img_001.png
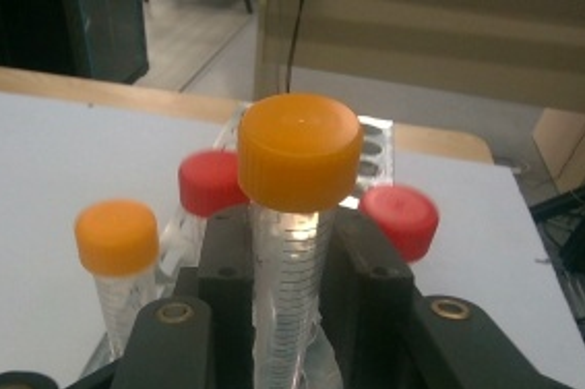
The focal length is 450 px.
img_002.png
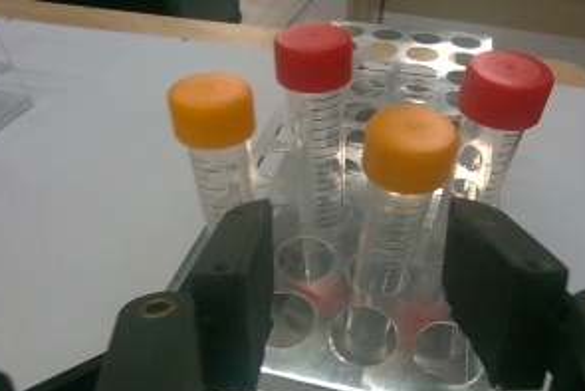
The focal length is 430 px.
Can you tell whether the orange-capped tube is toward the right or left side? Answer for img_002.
right
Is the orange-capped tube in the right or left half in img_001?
left
